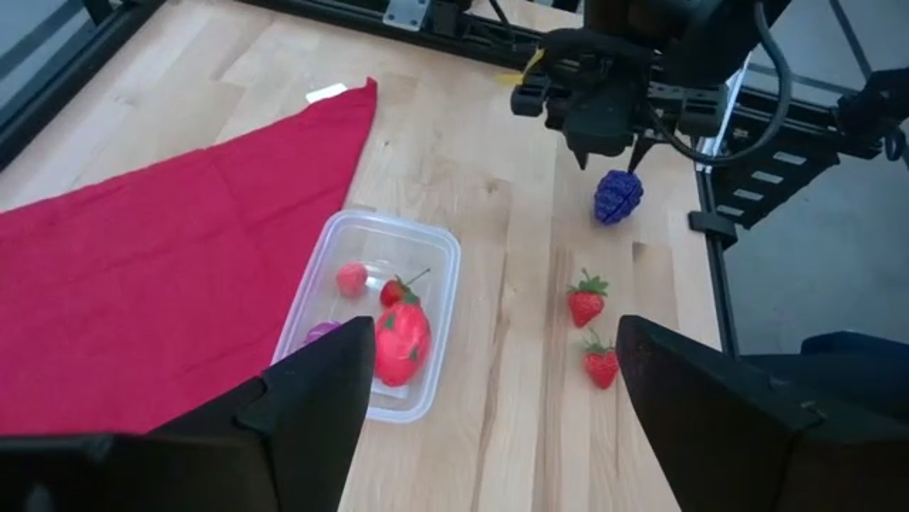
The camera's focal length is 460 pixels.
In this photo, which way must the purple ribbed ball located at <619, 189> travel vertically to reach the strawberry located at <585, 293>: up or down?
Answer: Down.
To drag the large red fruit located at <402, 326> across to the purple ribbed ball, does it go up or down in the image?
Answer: Up.
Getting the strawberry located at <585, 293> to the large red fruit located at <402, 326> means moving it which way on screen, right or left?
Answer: Left.
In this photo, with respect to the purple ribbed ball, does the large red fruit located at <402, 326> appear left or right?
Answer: Left.
